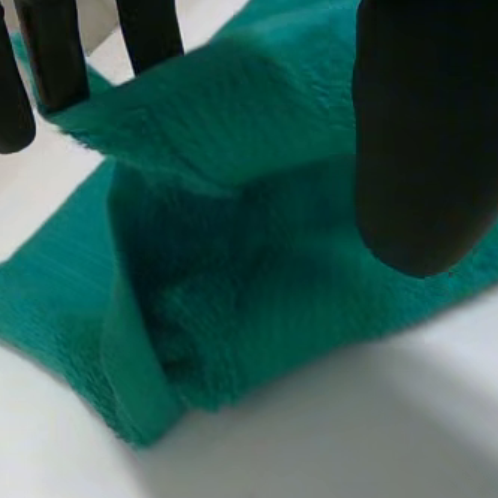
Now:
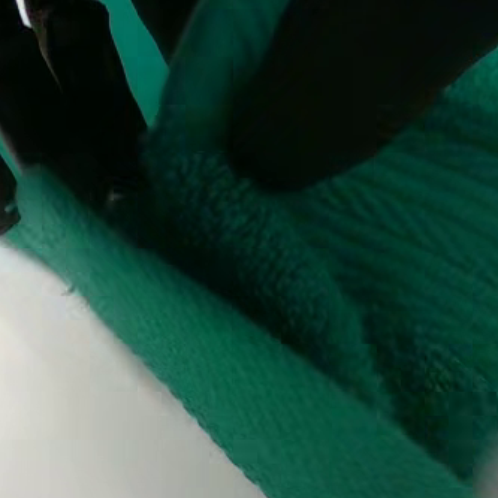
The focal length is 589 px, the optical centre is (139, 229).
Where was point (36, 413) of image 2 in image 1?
out of view
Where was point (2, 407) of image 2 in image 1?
out of view
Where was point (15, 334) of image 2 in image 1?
out of view
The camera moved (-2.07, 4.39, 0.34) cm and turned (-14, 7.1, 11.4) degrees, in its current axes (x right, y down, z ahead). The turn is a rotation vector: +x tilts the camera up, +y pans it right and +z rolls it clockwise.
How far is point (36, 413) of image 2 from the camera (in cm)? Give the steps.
Same point in image 1: out of view, so can't triangulate
Depth by eye ~ 23.5 cm
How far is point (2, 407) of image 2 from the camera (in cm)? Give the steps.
Same point in image 1: out of view, so can't triangulate
Depth by eye ~ 24.7 cm
